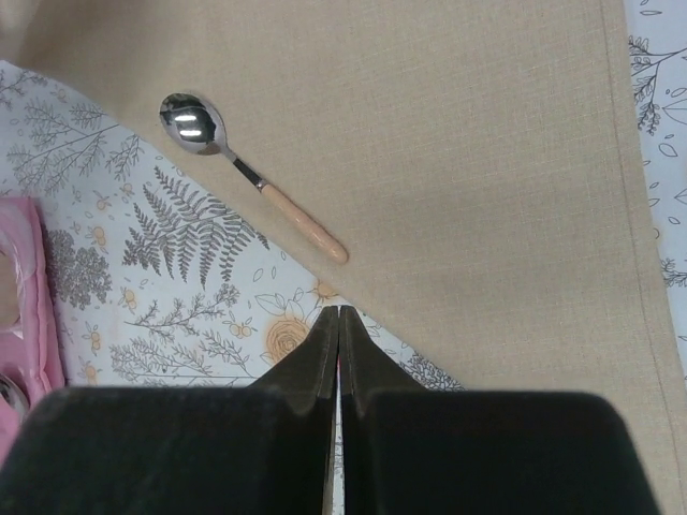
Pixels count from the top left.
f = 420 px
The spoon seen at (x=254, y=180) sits 29.3 cm from the camera.
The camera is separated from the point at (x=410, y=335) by 27.5 cm.
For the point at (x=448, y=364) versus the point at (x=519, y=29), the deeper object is the point at (x=448, y=364).
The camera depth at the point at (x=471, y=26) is 23.7 cm.
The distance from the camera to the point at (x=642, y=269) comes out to 22.7 cm.
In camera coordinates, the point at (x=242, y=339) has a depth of 32.4 cm.
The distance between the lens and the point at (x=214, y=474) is 3.1 cm.
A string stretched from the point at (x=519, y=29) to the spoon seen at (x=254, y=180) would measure 18.5 cm.
